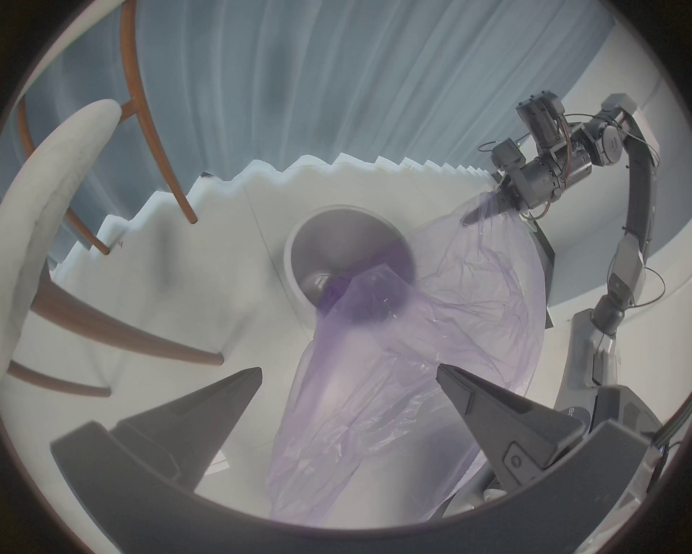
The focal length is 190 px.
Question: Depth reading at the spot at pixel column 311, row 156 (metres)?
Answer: approximately 0.678 m

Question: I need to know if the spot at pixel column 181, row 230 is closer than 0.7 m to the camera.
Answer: yep

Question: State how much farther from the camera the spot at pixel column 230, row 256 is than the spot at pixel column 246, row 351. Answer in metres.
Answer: approximately 0.083 m

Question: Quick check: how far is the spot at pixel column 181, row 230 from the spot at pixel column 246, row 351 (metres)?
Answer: approximately 0.423 m

